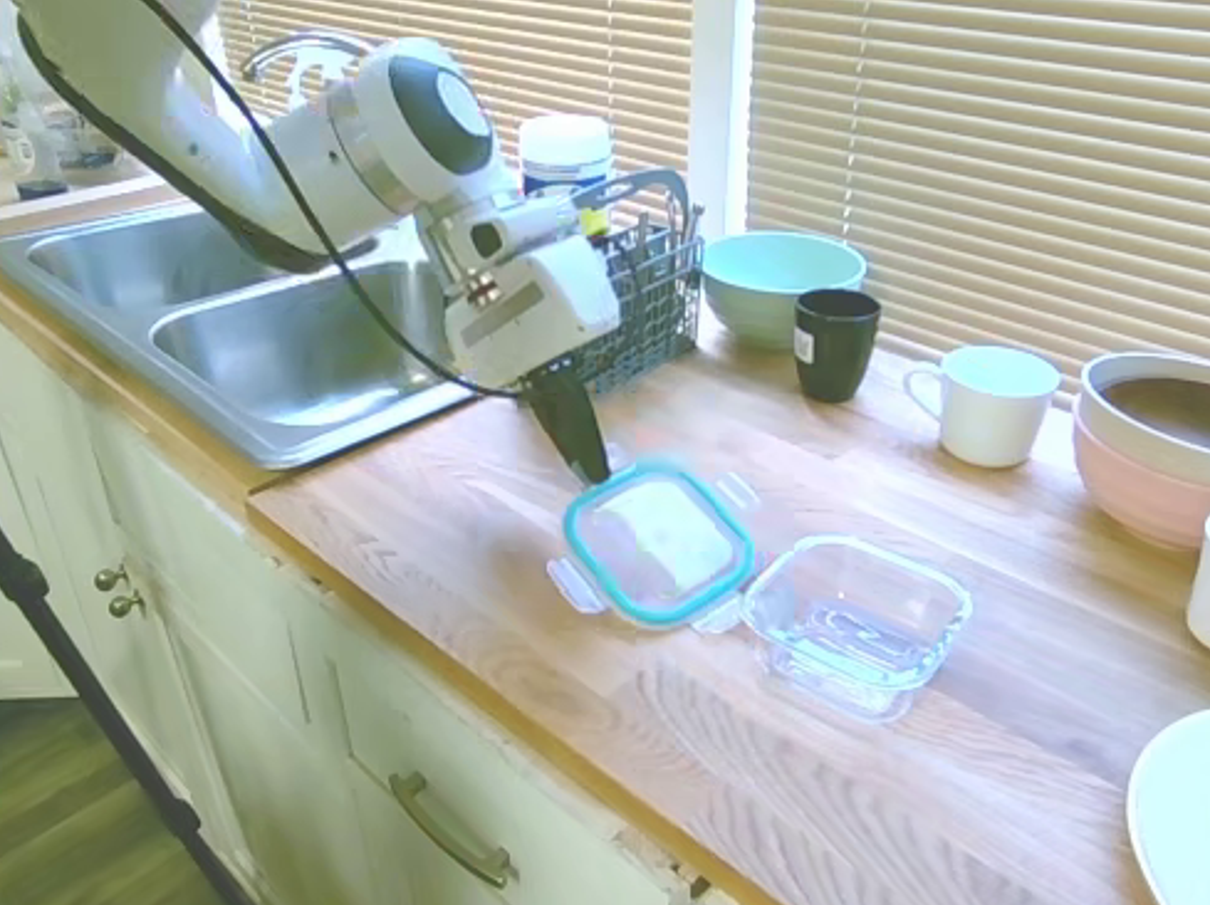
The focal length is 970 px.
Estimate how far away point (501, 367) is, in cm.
76.8
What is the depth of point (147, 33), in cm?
44.7
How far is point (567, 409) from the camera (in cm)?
73.5
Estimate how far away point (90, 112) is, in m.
0.506
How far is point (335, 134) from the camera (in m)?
0.610
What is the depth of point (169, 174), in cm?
56.7
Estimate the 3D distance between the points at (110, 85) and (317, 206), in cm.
15.8
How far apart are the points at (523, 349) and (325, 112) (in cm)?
21.3
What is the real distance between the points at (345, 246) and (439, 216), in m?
0.077
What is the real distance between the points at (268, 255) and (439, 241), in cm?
12.1
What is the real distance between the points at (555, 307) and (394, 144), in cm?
14.9
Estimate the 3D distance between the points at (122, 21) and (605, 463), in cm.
43.4
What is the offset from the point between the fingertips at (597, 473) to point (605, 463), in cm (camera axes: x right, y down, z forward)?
0.6, -0.8, -0.5
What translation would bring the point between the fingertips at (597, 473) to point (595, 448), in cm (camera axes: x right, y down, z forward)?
-0.1, -2.0, -1.1
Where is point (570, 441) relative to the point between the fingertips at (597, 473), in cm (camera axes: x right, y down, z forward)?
-2.0, -2.5, -1.2
